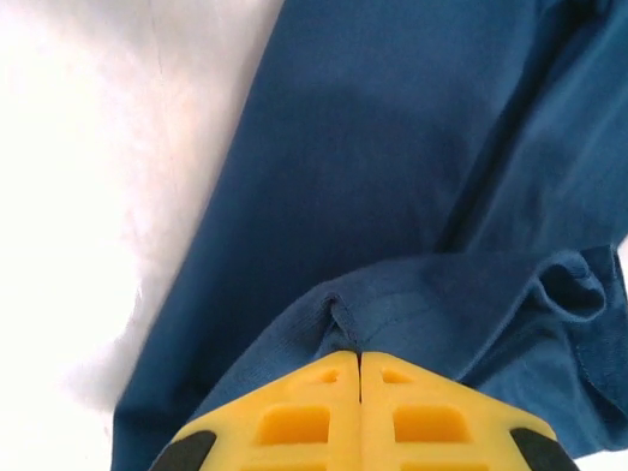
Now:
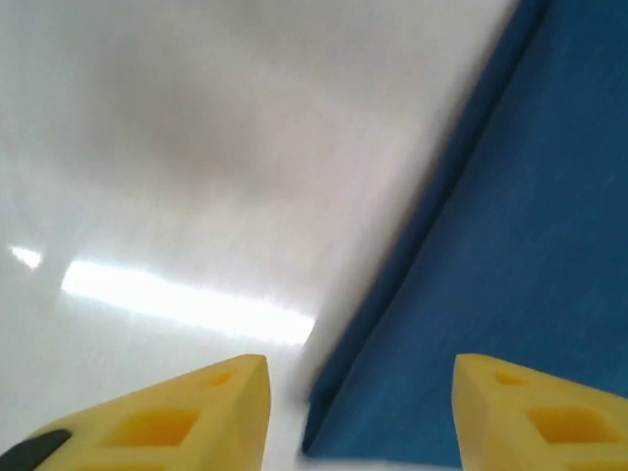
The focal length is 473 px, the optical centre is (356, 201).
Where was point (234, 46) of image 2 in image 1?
out of view
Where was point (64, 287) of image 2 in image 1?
out of view
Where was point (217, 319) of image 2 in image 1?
[18, 283]
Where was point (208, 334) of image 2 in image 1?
[11, 300]
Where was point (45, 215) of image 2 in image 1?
out of view
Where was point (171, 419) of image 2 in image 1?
on the gripper
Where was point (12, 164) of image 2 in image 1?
out of view
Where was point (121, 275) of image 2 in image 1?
out of view
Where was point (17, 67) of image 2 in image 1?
out of view
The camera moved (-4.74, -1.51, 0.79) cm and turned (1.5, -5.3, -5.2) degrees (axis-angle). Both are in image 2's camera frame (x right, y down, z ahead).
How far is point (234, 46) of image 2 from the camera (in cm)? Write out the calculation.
In image 1: out of view, so can't triangulate
Depth ≈ 11.1 cm
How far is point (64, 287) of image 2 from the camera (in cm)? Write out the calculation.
In image 1: out of view, so can't triangulate
Depth ≈ 11.9 cm
